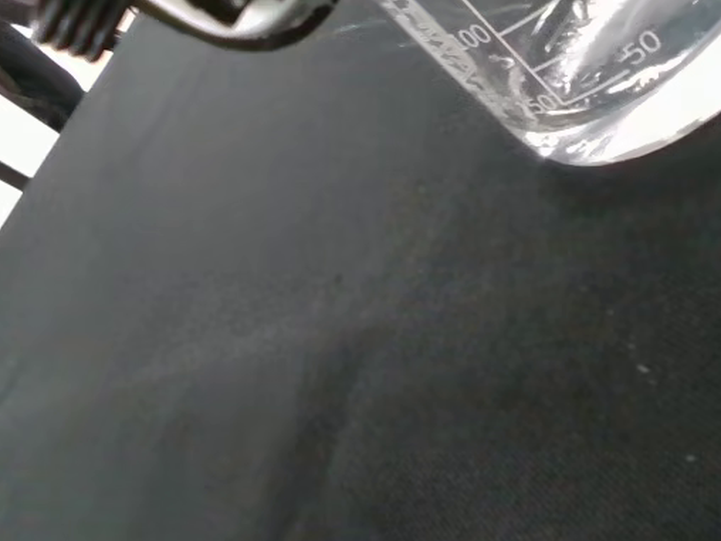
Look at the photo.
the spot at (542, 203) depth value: 17 cm
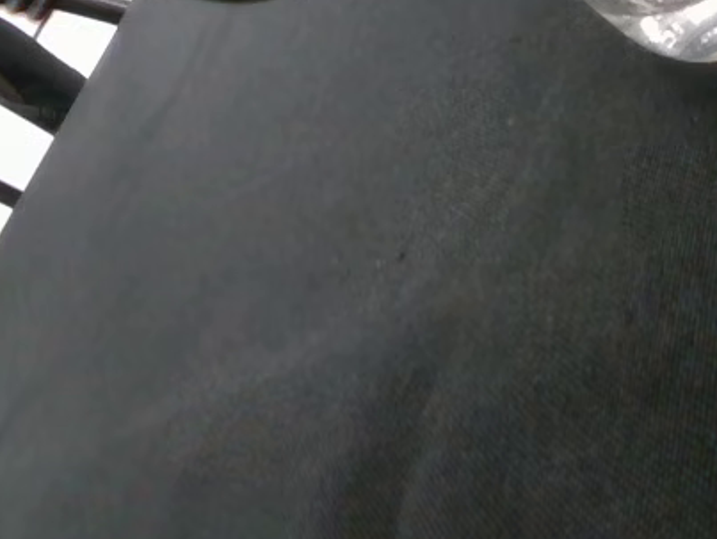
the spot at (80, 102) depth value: 64 cm
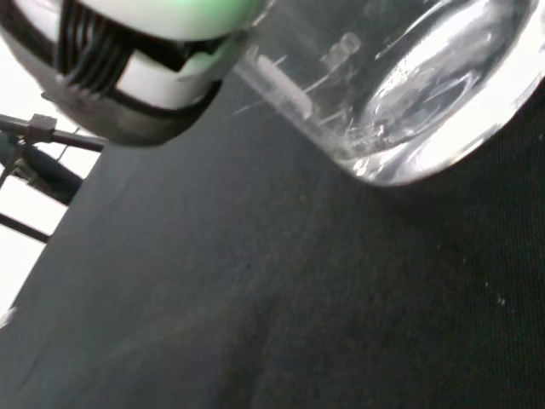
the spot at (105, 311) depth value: 28 cm
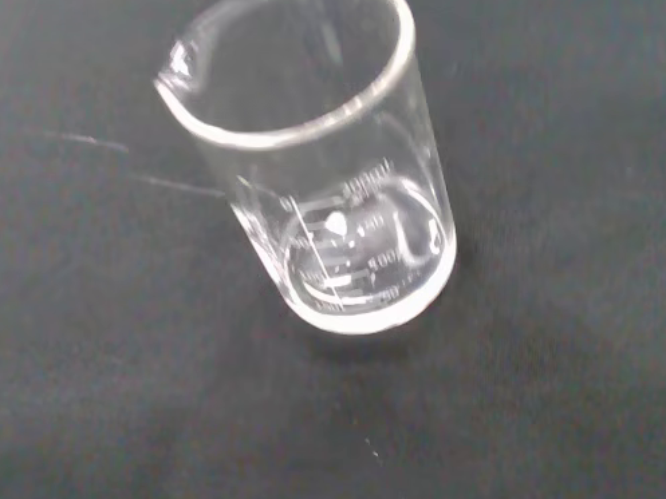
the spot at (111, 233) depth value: 33 cm
